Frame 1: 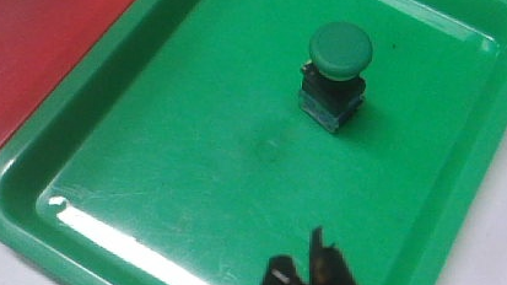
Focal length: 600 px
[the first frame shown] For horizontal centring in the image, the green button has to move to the left.
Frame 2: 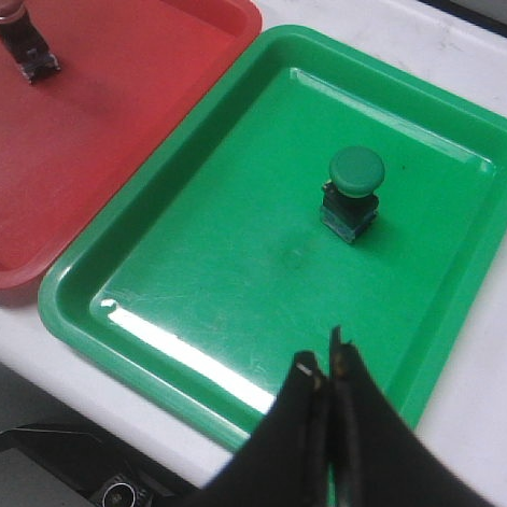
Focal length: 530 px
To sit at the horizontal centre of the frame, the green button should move left.
